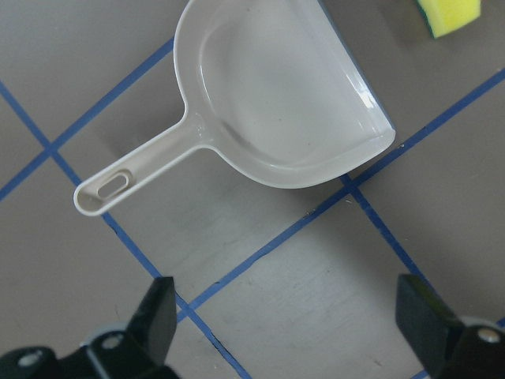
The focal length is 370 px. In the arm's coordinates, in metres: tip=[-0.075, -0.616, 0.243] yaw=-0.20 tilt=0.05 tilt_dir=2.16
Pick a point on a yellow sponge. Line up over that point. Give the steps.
Yellow sponge: at (446, 16)
Spot straight below the gripper: (282, 183)
Offset right in the image ≈ 0.155 m
Offset up in the image ≈ 0.164 m
Image right, in the arm's axes = (cos(yaw), sin(yaw)) = (cos(-0.20), sin(-0.20)) = (0.980, -0.199)
Image up, in the arm's axes = (-sin(yaw), cos(yaw)) = (0.199, 0.980)
Move = offset right × image right + offset up × image up = 0.155 × (0.980, -0.199) + 0.164 × (0.199, 0.980) = (0.185, 0.130) m
Target = tip + move = (-0.075, -0.616) + (0.185, 0.130) = (0.110, -0.486) m
Length of the move = √(0.185² + 0.130²) = 0.226 m
Lined up already (within 0.02 m)? 0.226 ≥ 0.02, so no
